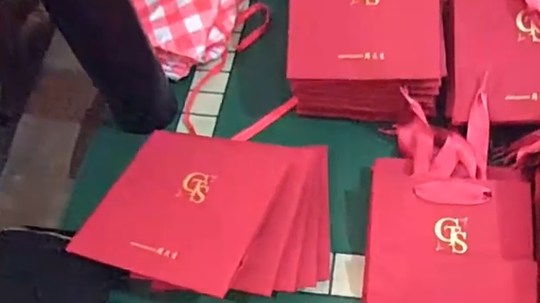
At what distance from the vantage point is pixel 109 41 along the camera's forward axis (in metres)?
0.484

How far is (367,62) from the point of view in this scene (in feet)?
1.533

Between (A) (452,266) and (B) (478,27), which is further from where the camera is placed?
(B) (478,27)

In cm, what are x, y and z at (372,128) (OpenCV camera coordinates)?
(10.7, -2.3, 52.0)

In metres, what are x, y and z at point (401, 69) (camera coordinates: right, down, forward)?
(0.121, -0.075, 0.459)

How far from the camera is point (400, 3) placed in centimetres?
47.1

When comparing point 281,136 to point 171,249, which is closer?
point 171,249

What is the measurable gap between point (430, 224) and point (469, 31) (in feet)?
0.628

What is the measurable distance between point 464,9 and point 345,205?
0.218m

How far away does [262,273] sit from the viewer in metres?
0.406

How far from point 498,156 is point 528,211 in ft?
0.277

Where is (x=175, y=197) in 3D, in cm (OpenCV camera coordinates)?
(-7.8, 4.0, 44.3)

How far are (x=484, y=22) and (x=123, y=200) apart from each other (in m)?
0.363

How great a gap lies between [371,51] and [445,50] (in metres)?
0.071

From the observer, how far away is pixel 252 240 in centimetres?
41.0

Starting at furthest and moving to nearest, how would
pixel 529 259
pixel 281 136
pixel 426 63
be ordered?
1. pixel 281 136
2. pixel 426 63
3. pixel 529 259

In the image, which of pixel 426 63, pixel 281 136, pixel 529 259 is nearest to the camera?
pixel 529 259

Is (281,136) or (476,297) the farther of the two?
(281,136)

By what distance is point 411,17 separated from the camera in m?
0.465

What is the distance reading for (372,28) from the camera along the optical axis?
473 millimetres

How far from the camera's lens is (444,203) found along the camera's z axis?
42.7cm

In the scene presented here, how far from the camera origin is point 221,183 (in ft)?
1.474

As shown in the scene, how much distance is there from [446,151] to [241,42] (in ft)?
0.904
